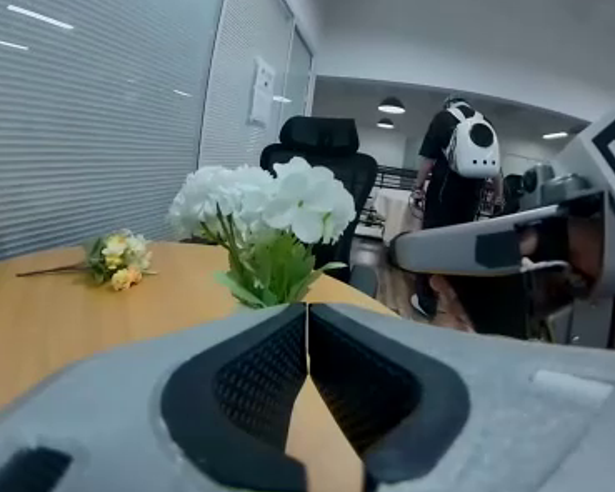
**Can you measure the white flowers seen at <267, 204> to point <289, 79>, in m? Return JSON.**
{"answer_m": 2.49}

**Given point <482, 52> and point <190, 262>, return the one closer to the camera. Return JSON.**
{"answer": "point <190, 262>"}

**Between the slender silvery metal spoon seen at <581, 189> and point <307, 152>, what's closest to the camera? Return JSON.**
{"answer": null}

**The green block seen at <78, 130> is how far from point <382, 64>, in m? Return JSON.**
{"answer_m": null}

